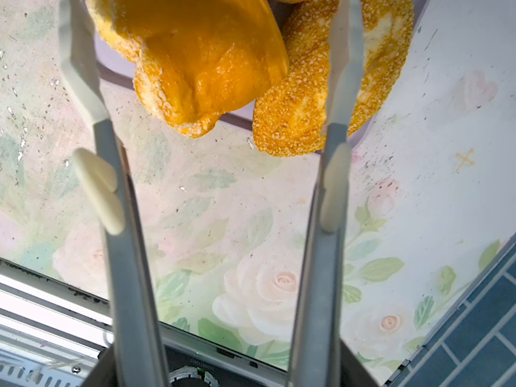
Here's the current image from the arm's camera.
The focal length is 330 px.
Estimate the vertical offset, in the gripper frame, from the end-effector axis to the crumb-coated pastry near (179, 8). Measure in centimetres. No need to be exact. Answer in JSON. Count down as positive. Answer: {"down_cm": -8}
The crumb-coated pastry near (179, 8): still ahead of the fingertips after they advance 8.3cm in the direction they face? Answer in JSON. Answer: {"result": true}
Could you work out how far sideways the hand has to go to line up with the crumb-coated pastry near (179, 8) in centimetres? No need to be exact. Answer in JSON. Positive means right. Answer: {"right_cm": -2}
